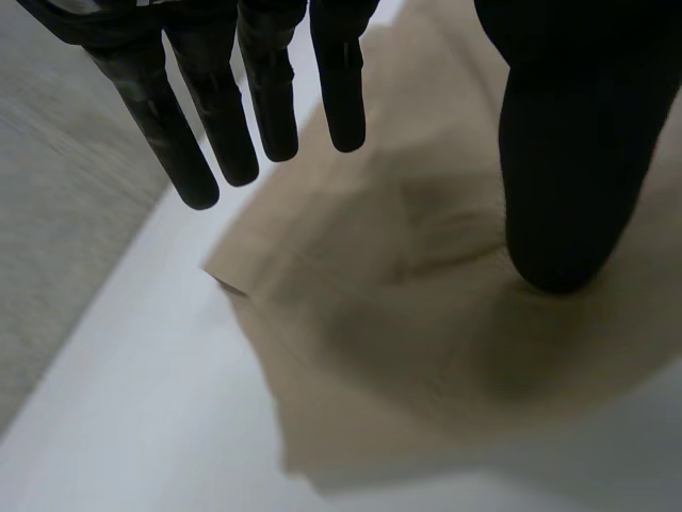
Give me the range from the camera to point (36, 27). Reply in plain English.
That's 439 mm.
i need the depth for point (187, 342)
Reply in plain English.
Around 242 mm.
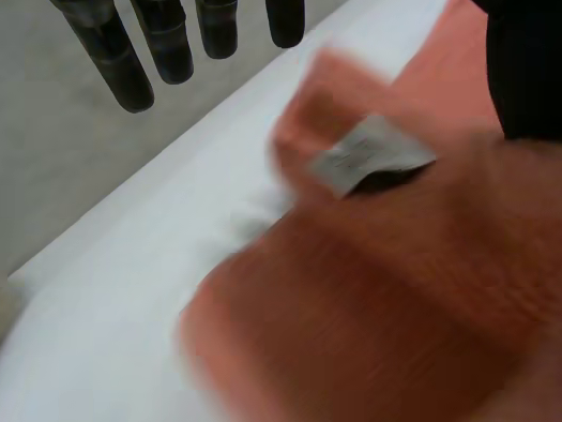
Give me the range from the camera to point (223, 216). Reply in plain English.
That's 279 mm.
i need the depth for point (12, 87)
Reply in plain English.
Around 505 mm.
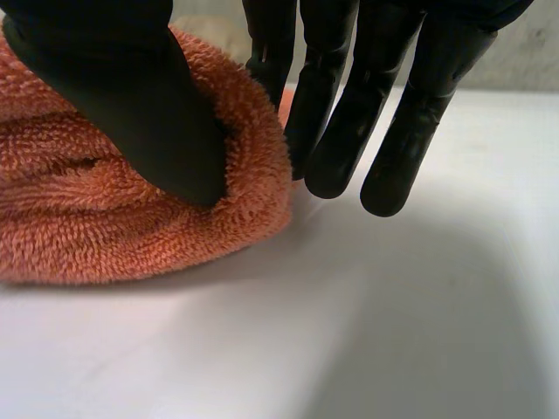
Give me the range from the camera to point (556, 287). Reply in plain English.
That's 223 mm.
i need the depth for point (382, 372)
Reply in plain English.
Around 196 mm.
